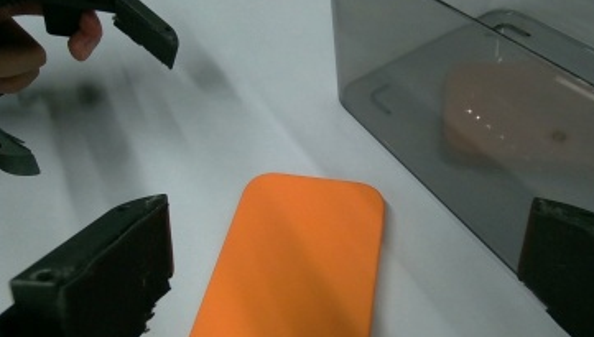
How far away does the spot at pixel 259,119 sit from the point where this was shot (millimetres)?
About 240 mm
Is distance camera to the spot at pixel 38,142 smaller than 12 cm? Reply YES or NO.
NO
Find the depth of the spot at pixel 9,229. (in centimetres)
About 21.4 cm
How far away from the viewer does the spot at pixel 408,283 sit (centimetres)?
About 16.3 cm
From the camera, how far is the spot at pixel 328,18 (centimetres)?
About 29.9 cm
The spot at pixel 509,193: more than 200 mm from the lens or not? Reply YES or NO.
NO
